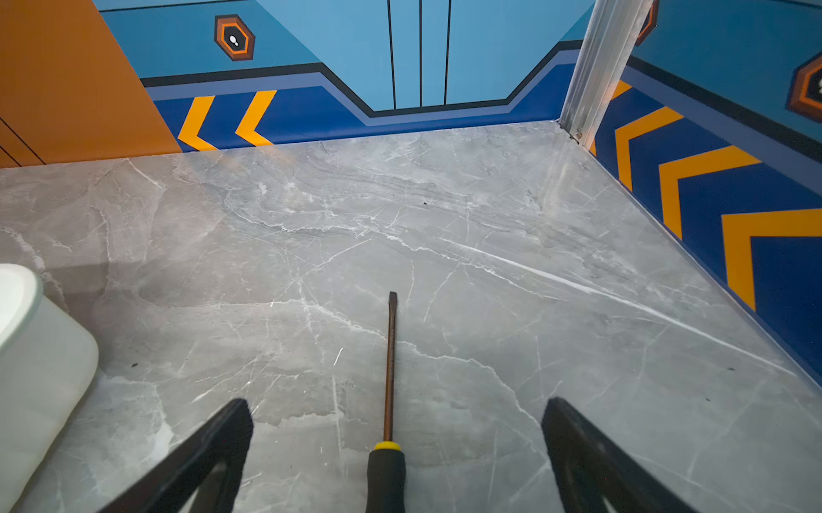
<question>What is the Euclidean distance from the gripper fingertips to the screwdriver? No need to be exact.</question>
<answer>The screwdriver is 7 cm away.</answer>
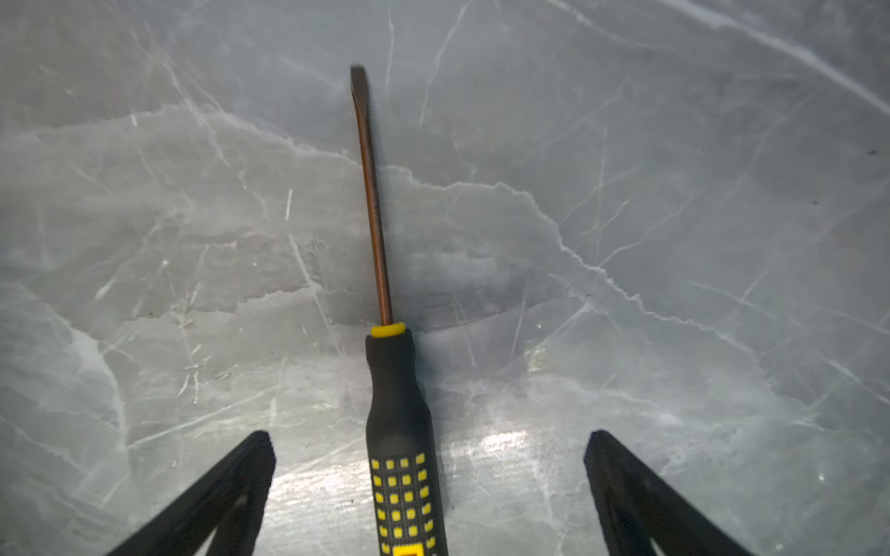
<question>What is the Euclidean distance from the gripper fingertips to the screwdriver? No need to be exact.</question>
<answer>The screwdriver is 4 cm away.</answer>
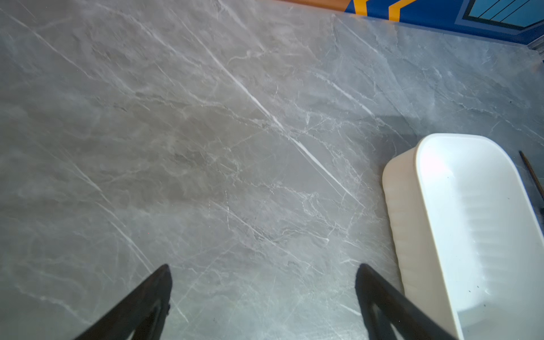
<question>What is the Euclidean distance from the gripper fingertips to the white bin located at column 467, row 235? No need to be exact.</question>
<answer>The white bin is 36 cm away.</answer>
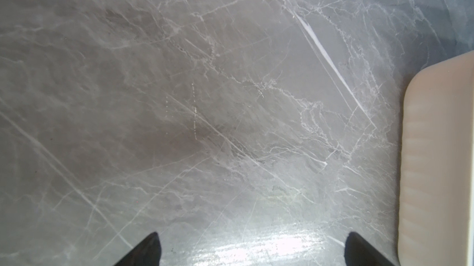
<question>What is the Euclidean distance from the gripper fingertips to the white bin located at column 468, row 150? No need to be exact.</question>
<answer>The white bin is 17 cm away.</answer>
